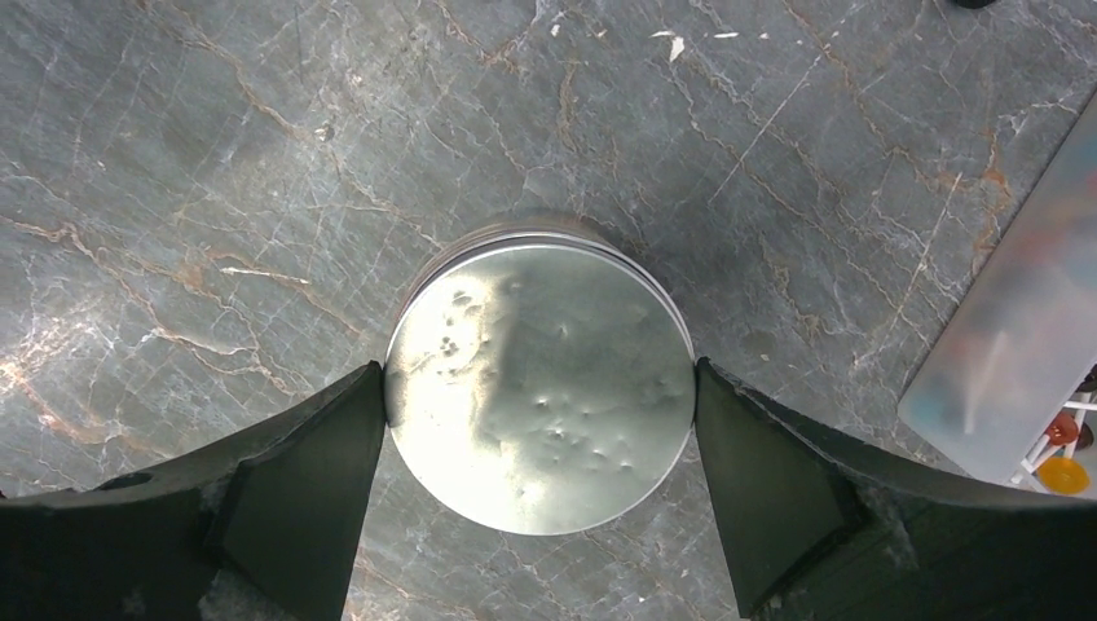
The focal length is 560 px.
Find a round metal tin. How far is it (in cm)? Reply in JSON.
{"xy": [538, 361], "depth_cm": 14.1}
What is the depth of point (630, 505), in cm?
15.3
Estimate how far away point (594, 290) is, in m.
0.14
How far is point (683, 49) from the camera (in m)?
0.19
